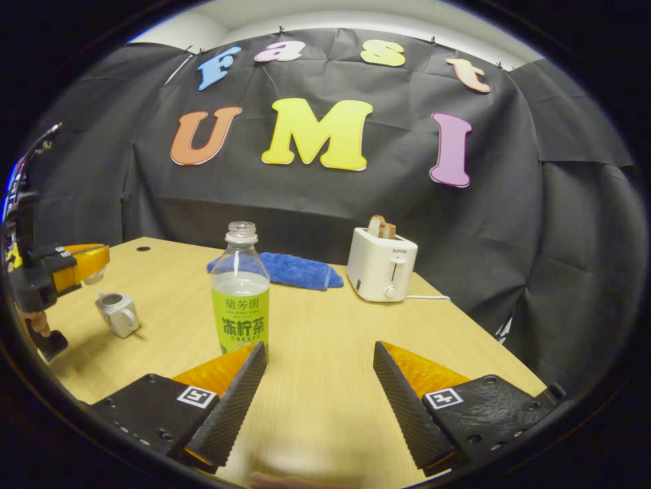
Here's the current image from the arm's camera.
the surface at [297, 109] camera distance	25.6 inches
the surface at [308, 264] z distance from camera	24.6 inches
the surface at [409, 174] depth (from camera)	24.8 inches
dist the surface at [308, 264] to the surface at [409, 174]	17.8 inches
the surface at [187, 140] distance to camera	27.6 inches
